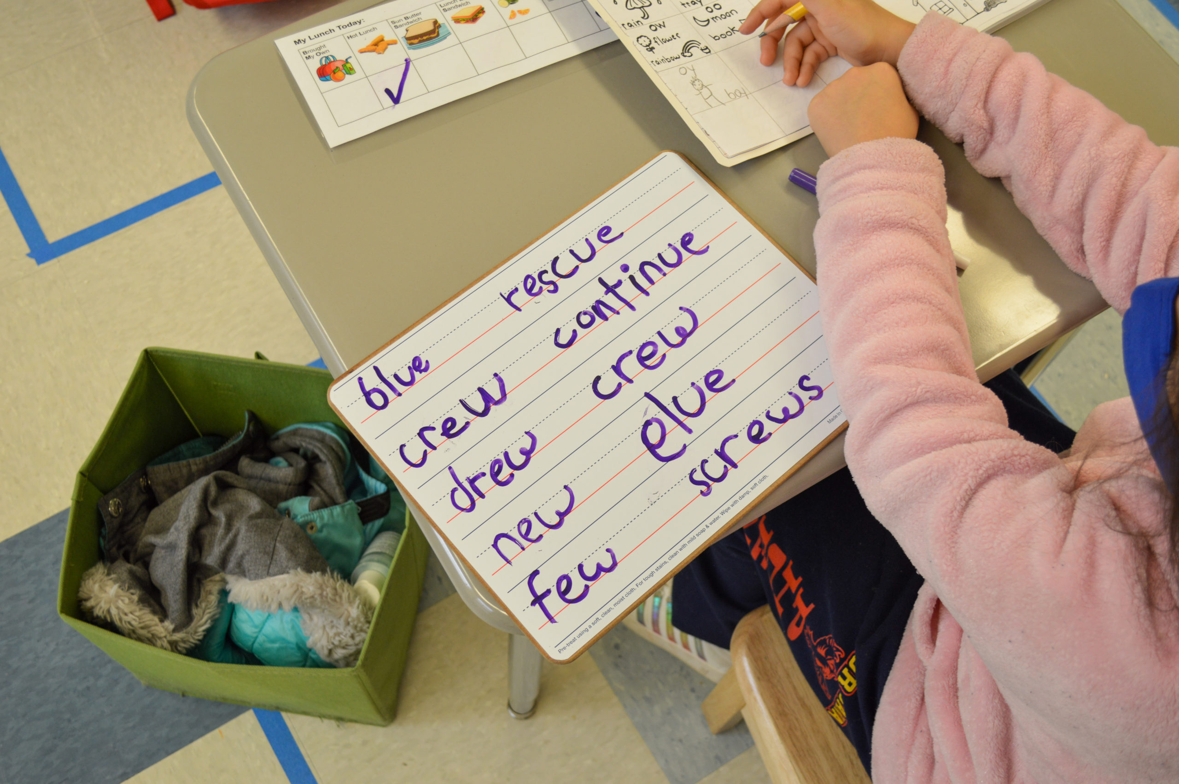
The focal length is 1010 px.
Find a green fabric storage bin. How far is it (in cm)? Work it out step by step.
Pixel: (189, 415)
Endpoints: (136, 365), (344, 719)
Apparent size = √((344 − 136)² + (719 − 365)²) = 411 px
Actual size ≈ 36.0 cm
Distance = focal length × actual size / apparent size = 1010 × 36.0 / 411 = 88.5 cm
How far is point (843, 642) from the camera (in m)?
0.651
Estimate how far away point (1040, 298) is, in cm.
57.4
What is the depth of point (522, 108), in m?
0.622
